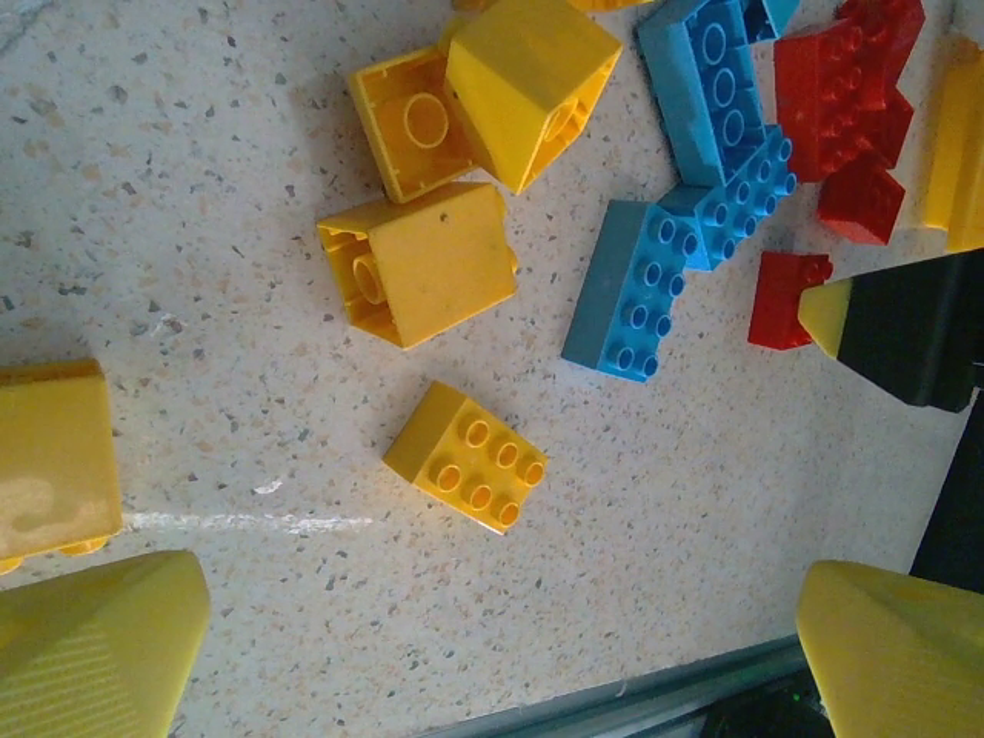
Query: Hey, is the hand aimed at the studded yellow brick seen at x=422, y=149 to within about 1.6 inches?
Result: No
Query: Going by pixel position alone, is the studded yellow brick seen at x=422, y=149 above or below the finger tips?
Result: Above
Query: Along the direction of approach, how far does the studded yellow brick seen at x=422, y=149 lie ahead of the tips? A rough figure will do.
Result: 4 inches
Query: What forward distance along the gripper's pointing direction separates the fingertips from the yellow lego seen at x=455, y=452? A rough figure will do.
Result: 3 inches
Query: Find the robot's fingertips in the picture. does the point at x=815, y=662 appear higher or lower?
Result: Lower
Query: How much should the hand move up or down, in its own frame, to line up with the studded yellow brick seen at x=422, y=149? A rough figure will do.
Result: Up 2 inches
